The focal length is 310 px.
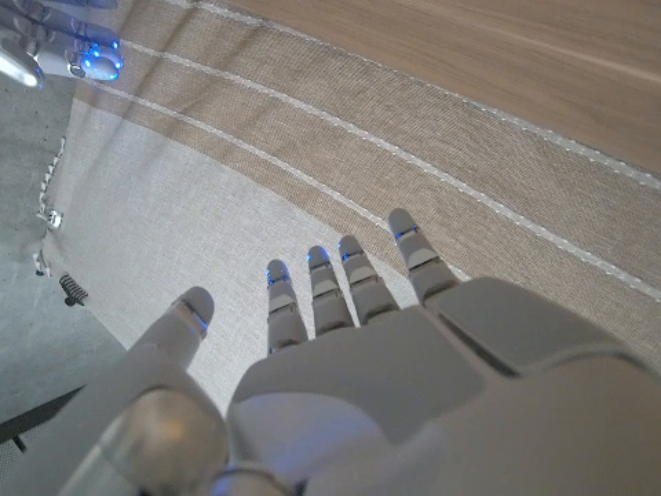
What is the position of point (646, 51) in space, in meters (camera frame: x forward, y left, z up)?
(0.270, -0.246, 0.141)

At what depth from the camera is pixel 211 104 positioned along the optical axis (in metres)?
0.658

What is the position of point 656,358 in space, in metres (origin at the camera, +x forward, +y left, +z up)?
(0.447, -0.428, -0.136)

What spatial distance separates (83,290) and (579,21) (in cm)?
112.3

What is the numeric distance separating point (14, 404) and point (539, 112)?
1.771 metres

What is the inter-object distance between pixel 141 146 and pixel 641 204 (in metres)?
0.943

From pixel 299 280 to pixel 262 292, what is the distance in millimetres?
92

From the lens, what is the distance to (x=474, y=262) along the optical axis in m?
0.510

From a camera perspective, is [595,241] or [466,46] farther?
[595,241]

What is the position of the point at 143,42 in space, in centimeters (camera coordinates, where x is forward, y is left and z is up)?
(70.1, 44.7, 45.1)

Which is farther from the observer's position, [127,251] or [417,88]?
[127,251]

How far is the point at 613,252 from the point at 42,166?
1.283 metres

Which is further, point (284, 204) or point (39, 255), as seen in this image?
point (39, 255)

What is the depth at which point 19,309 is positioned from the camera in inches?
36.42

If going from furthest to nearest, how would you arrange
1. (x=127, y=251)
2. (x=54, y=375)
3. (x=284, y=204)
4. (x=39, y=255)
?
(x=54, y=375)
(x=39, y=255)
(x=127, y=251)
(x=284, y=204)

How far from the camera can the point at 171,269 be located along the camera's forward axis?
719 millimetres

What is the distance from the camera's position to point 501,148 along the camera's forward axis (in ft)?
1.610

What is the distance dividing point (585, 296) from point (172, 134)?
32.53 inches

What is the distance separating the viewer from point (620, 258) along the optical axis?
453 mm

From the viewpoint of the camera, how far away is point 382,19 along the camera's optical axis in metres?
0.406

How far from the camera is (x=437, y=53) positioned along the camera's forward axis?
41.6 centimetres

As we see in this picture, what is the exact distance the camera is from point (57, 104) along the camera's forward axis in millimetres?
780

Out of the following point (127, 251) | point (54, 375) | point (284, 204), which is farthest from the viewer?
point (54, 375)
